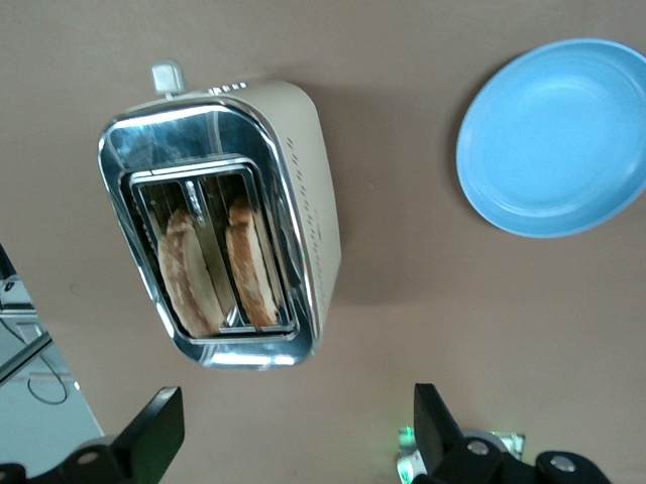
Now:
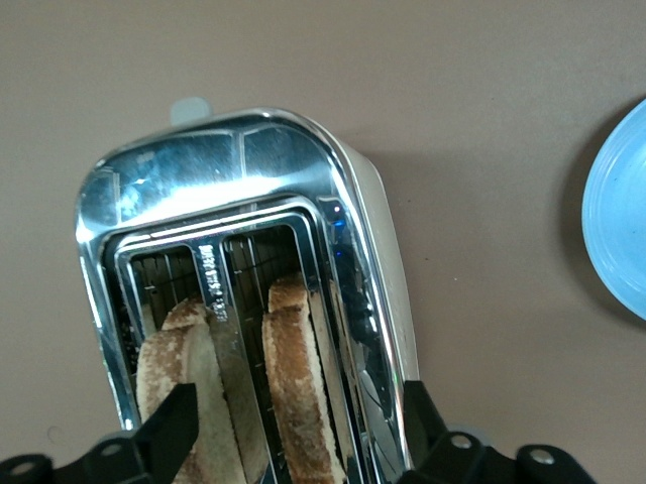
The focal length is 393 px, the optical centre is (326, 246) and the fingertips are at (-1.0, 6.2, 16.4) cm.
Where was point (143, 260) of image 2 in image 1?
[147, 187]
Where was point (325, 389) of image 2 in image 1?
[264, 265]
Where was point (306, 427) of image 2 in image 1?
[250, 285]
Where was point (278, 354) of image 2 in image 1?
[234, 249]
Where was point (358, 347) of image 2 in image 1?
[284, 243]
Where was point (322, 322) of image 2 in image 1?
[262, 227]
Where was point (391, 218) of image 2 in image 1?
[323, 144]
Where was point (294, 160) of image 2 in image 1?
[242, 136]
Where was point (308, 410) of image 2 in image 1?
[252, 278]
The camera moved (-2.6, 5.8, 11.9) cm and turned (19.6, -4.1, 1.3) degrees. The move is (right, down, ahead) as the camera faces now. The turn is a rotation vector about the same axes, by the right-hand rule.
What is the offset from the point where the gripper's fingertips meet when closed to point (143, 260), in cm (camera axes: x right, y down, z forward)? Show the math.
Same point in image 1: (147, 187)
Lens distortion: small
Corrected for the turn = (147, 187) rotated by (-19.6, 4.1, -1.3) degrees = (179, 326)
Parallax in y = 326 − 260 = 66 px
Pixels from centre = 326 − 246 = 80 px
Depth = (focal length × move down − pixels from centre × move ahead) ÷ parallax = (393 × 5.8 − 80 × 11.9) ÷ 66 = (2279.4 − 952) ÷ 66 = 1327.4 ÷ 66 = 20.1 cm
Right of the camera = (x − centre x) × depth ÷ focal length = (143 − 326) × 20.1 ÷ 393 = -9.4 cm
Down from the camera = (y − centre y) × depth ÷ focal length = (260 − 246) × 20.1 ÷ 393 = 0.7 cm
Offset = (right, down, depth) − fingertips = (-9.4, 0.7, 20.1) − (-1.0, 6.2, 16.4) = (-8.4, -5.5, 3.7) cm
Between the fingers? no
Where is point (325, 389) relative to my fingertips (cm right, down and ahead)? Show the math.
Same point in image 1: (264, 265)
Lens distortion: small
Corrected for the turn = (264, 265) rotated by (-19.6, 4.1, -1.3) degrees = (291, 408)
Parallax in x = 291 − 325 = -34 px
Pixels from centre = 291 − 326 = -35 px
Depth = (focal length × move right − pixels from centre × move ahead) ÷ parallax = (393 × (-2.6) − (-35) × 11.9) ÷ (-34) = (-1021.8 − (-416.5)) ÷ (-34) = -605.3 ÷ (-34) = 17.8 cm
Right of the camera = (x − centre x) × depth ÷ focal length = (325 − 326) × 17.8 ÷ 393 = 0.0 cm
Down from the camera = (y − centre y) × depth ÷ focal length = (389 − 246) × 17.8 ÷ 393 = 6.5 cm
Offset = (right, down, depth) − fingertips = (0.0, 6.5, 17.8) − (-1.0, 6.2, 16.4) = (1.0, 0.3, 1.4) cm
Between the fingers? maybe
